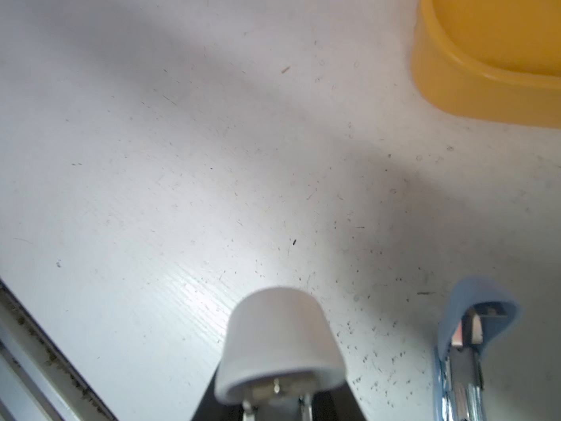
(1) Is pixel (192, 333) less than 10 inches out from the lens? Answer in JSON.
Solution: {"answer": true}
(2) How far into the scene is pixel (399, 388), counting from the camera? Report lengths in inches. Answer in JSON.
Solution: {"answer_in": 7.0}
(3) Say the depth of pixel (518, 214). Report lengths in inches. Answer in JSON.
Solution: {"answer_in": 7.0}
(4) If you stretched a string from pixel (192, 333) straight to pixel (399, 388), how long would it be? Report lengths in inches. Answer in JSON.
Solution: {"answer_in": 5.8}
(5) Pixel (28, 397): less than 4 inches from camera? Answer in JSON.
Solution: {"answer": false}
